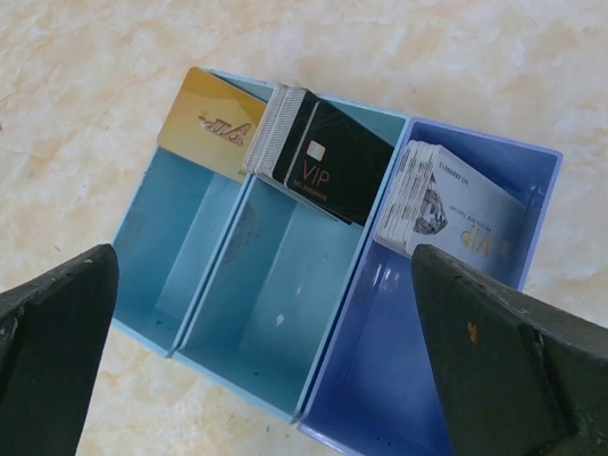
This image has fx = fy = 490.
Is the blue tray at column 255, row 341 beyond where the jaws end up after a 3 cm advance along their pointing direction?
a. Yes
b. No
a. Yes
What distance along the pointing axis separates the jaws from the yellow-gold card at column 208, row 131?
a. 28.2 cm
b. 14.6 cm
b. 14.6 cm
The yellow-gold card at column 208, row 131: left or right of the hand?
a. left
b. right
a. left
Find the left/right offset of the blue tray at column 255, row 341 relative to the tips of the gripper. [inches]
0.4 in left
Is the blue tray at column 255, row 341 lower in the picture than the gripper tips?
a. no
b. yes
b. yes
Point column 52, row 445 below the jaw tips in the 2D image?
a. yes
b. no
a. yes
